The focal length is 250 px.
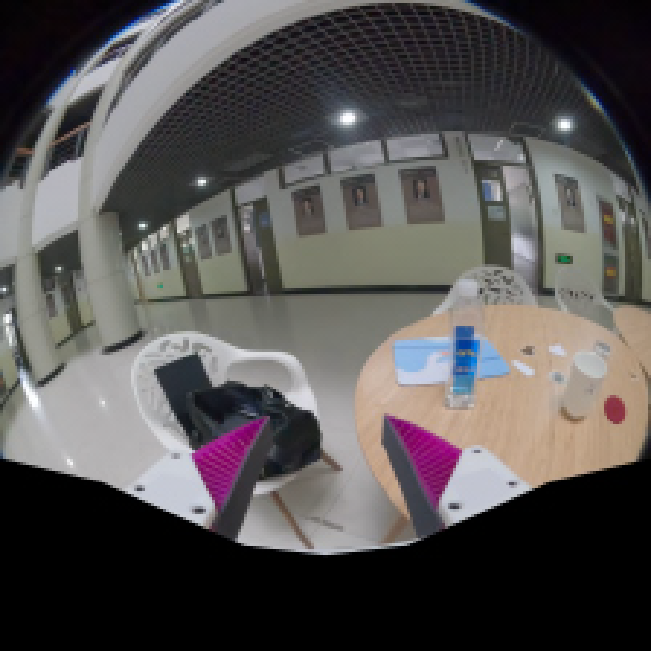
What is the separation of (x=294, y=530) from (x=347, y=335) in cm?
234.1

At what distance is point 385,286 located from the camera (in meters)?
4.398

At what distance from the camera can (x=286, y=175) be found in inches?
166.95

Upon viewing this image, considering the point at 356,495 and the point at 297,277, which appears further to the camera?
the point at 297,277

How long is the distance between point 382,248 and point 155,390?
4.067m

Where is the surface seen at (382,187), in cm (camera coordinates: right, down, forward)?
(93.3, -227.8, 372.4)

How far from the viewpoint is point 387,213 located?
387.0cm

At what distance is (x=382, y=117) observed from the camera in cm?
243.8

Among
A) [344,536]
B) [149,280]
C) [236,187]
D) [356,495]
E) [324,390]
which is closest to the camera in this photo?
[344,536]

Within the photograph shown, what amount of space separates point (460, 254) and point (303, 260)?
2.901 metres

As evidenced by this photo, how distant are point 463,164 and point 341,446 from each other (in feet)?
13.852

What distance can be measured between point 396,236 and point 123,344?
5216mm

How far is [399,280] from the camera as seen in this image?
13.944ft

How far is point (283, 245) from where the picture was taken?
4872 millimetres

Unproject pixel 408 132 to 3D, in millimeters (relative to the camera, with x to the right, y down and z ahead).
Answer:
(1283, -2999, 2944)

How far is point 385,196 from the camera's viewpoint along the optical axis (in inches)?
148.24

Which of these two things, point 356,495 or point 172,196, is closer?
point 356,495

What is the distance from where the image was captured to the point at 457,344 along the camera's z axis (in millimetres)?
362

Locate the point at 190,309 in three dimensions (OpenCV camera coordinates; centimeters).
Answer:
(-309.9, -34.5, 523.3)

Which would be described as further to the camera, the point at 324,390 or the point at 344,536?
the point at 324,390

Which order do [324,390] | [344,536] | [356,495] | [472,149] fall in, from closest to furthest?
[344,536]
[356,495]
[324,390]
[472,149]

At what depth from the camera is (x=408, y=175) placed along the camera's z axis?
3.469 metres

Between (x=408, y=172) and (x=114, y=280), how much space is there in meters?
5.282
